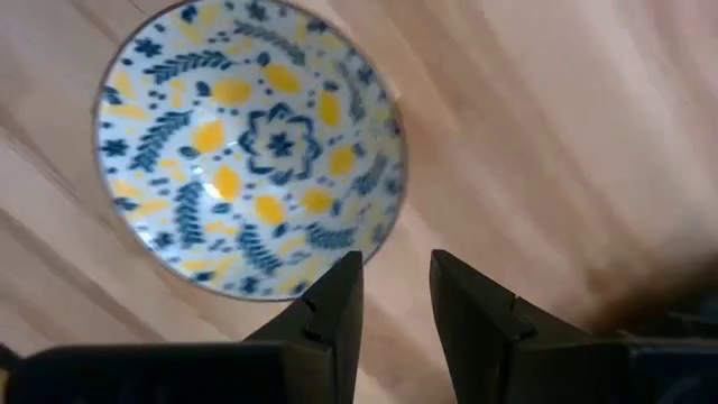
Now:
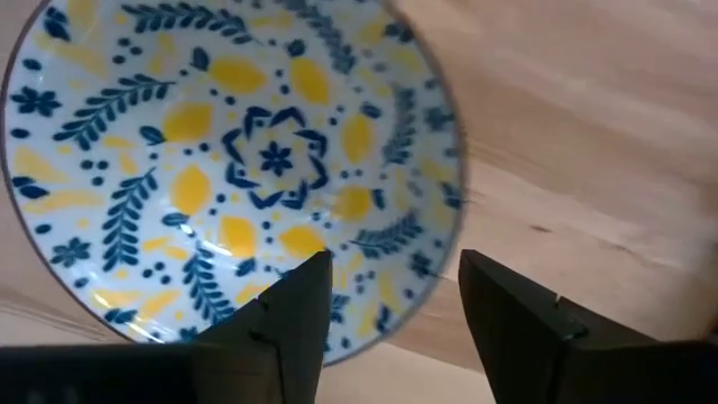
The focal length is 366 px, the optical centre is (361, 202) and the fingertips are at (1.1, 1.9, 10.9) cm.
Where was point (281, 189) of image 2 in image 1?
[273, 166]
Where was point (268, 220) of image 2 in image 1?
[253, 183]
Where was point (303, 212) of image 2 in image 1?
[280, 189]
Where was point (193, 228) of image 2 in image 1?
[198, 163]
